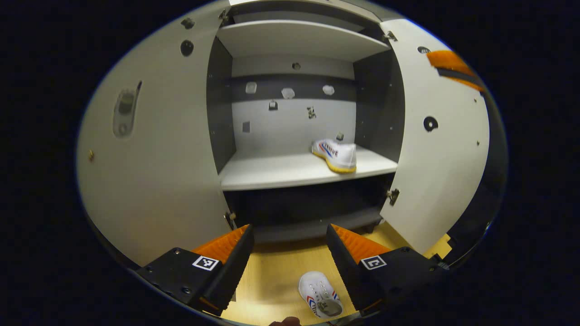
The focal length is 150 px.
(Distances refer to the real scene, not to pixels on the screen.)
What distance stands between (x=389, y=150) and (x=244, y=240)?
1.420 feet

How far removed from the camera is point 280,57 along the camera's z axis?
0.37m

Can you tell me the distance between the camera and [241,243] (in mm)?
106

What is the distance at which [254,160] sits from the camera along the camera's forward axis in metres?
0.41

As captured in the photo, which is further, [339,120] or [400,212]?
[339,120]

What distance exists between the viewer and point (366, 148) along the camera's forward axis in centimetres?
46.6

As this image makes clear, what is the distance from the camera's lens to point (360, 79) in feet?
1.29

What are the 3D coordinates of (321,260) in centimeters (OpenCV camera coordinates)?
(10.5, 35.9, 37.5)

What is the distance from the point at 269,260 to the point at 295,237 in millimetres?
157

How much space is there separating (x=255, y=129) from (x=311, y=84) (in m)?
0.27

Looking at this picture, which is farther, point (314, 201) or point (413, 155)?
point (314, 201)

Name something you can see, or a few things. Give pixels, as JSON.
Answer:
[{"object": "shoe cabinet", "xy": [299, 40]}, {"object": "wooden floor", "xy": [271, 276]}]

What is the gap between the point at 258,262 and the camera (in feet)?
1.23

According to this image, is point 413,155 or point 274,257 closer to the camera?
point 413,155

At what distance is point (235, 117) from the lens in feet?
1.53

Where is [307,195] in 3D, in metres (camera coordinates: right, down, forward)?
(0.065, 0.124, 0.503)

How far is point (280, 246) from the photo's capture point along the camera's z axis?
1.450 ft

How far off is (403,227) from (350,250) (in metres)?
0.34
